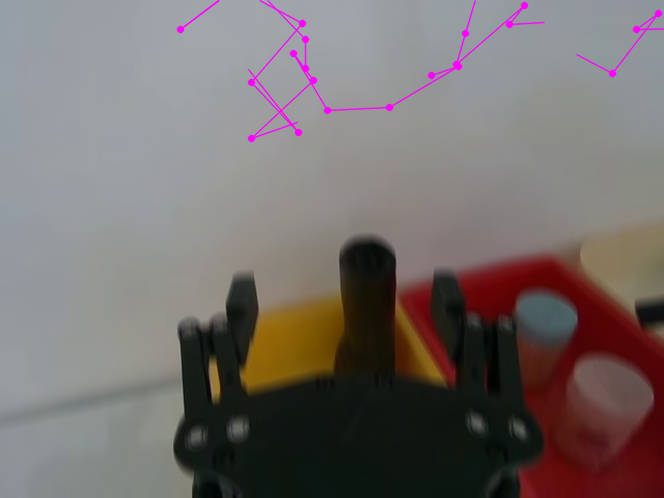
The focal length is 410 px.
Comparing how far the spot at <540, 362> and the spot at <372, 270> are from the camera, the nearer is the spot at <372, 270>.
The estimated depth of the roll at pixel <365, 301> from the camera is 30cm.
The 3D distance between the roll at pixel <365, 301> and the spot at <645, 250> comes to 39cm.
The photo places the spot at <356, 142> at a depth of 32cm.
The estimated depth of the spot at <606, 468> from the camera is 32cm.
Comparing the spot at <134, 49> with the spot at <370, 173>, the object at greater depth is the spot at <370, 173>.
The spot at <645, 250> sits 48cm from the camera.
